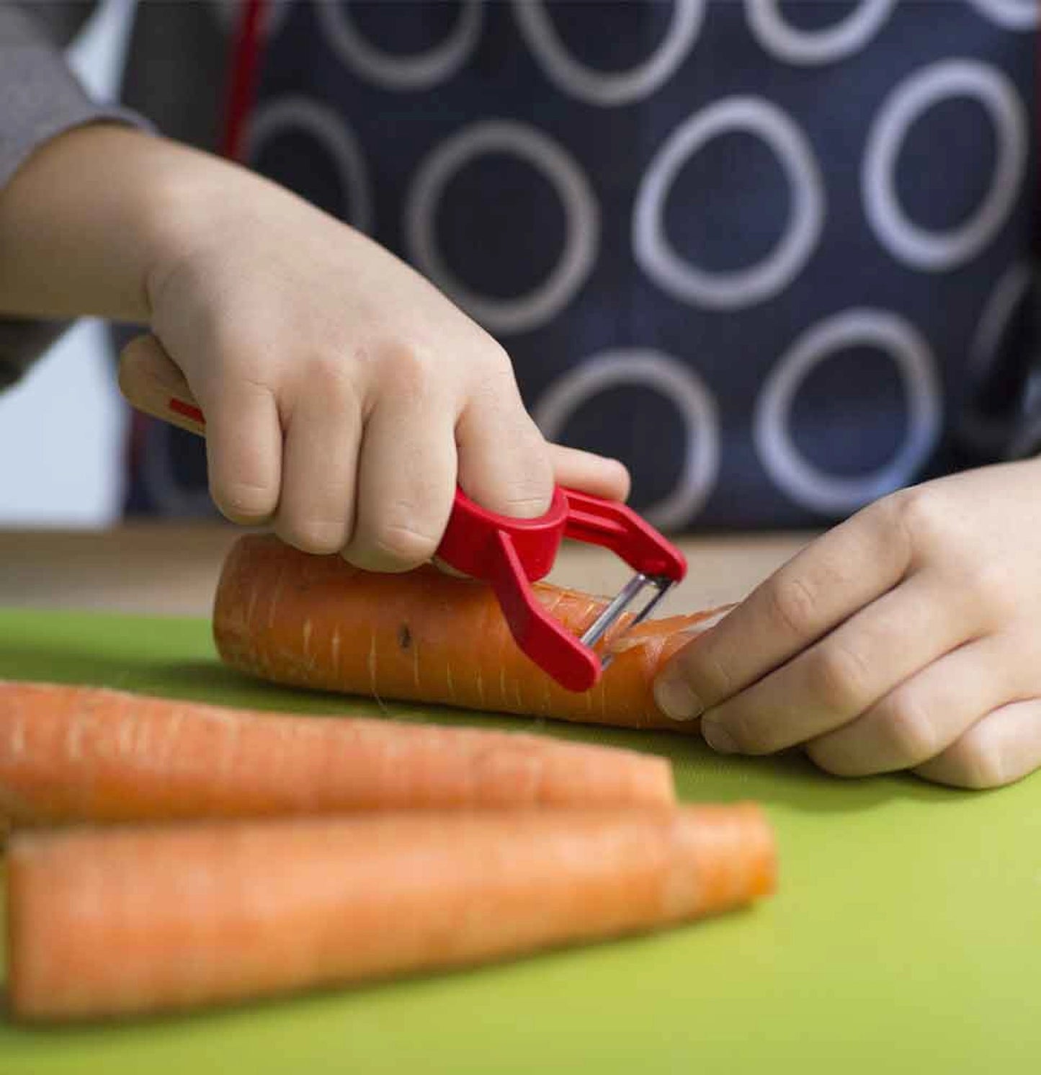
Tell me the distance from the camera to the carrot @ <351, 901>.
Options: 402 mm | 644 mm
402 mm
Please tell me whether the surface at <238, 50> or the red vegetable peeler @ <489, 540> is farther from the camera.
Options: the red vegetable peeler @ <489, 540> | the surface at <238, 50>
the surface at <238, 50>
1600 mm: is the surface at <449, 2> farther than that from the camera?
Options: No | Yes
No
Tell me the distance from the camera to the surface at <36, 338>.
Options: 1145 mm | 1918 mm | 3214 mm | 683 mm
683 mm
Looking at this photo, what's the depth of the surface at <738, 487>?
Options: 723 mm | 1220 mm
723 mm
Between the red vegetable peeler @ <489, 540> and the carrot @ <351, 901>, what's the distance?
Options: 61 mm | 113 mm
113 mm
